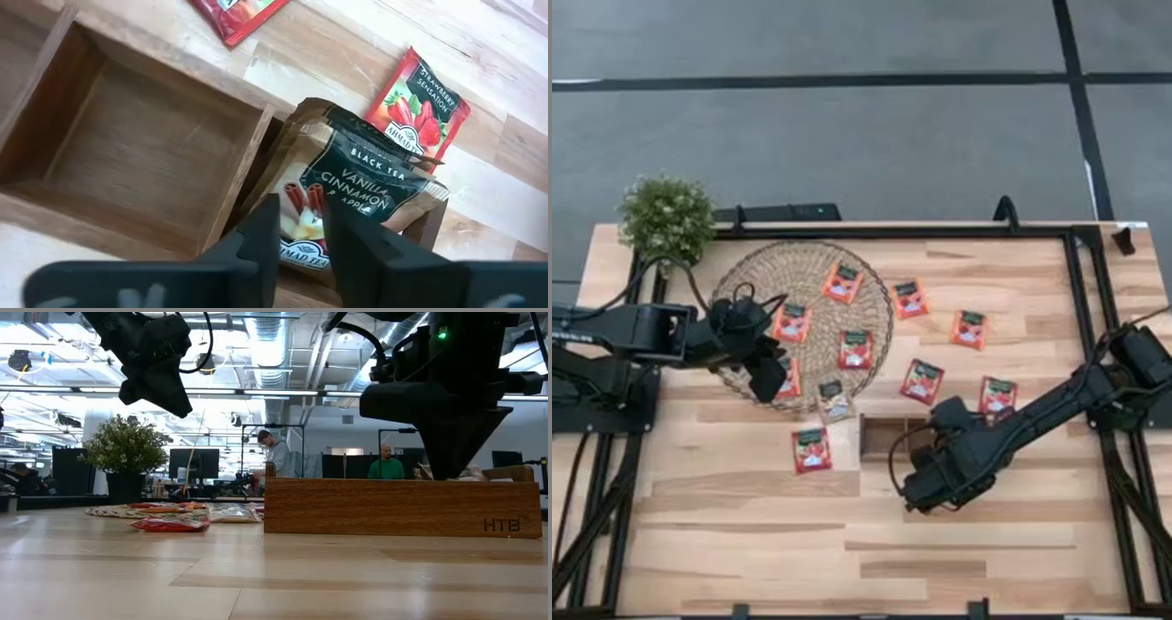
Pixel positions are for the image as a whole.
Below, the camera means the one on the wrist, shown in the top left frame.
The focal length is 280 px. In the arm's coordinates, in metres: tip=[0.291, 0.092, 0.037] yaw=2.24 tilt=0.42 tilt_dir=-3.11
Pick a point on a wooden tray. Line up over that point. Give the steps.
Wooden tray: pixel (129, 163)
Where the gripper would land: (302, 202)
Gap right in the image ≈ -0.073 m
Gap up in the image ≈ 0.014 m
Image right, in the arm's axes = (cos(yaw), sin(yaw)) = (cos(2.24), sin(2.24)) = (-0.620, 0.784)
Image up, in the arm's axes = (-sin(yaw), cos(yaw)) = (-0.784, -0.620)
Move = gap right × image right + gap up × image up = -0.073 × (-0.620, 0.784) + 0.014 × (-0.784, -0.620) = (0.034, -0.066) m
Goal = tip + move = (0.291, 0.092) + (0.034, -0.066) = (0.325, 0.026) m
Length of the move = √(0.034² + (-0.066)²) = 0.074 m
Lined up already (within 0.02 m)? 0.074 ≥ 0.02, so no
